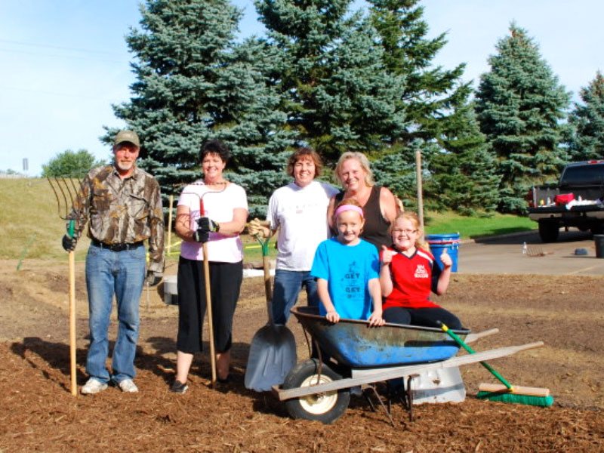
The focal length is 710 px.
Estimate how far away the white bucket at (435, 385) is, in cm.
461.7
